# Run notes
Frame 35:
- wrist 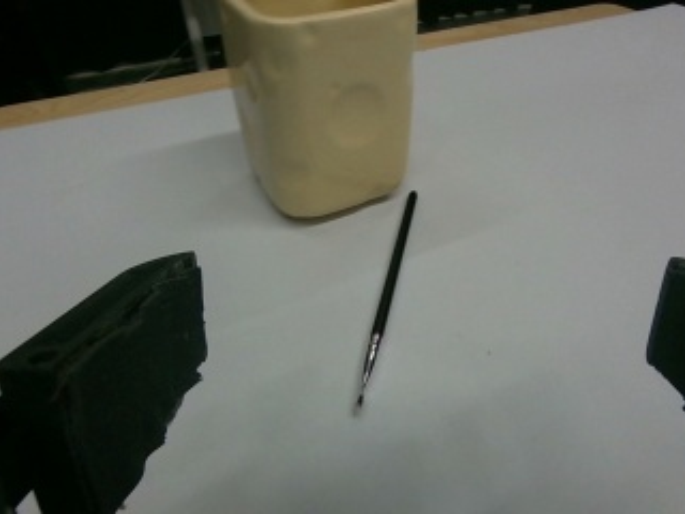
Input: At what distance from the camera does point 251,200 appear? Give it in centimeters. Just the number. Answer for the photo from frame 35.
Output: 28.9
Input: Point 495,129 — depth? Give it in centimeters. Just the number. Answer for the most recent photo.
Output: 34.5
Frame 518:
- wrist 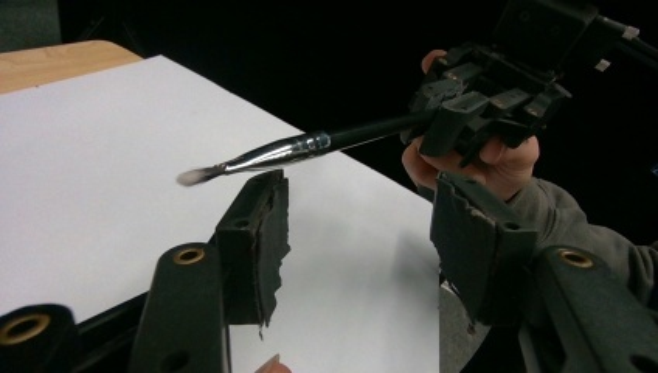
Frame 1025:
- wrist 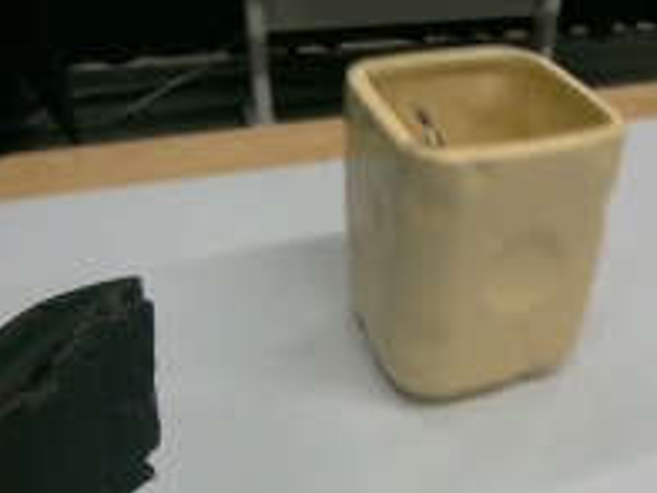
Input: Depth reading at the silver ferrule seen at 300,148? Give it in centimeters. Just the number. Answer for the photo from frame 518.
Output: 7.8
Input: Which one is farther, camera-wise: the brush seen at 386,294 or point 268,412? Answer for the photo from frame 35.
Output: brush seen at 386,294
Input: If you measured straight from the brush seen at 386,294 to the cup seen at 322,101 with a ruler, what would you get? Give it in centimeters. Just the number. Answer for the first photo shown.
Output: 9.6
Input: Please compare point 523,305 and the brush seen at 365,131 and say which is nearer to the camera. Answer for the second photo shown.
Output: point 523,305
